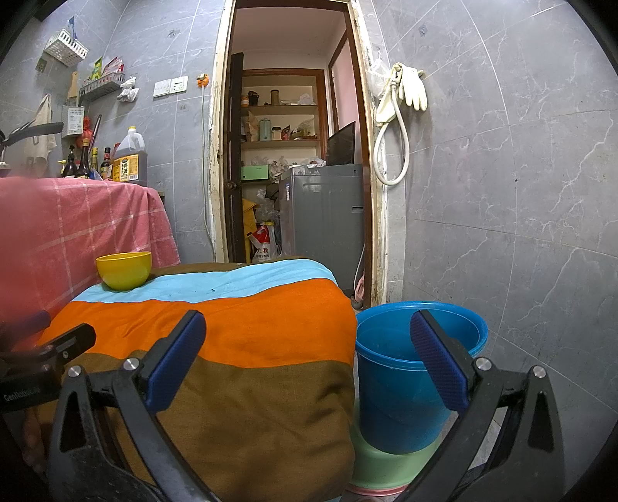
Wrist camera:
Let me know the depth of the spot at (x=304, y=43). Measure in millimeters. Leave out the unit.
1650
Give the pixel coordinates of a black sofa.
Not found
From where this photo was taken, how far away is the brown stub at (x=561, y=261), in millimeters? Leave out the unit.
Not in view
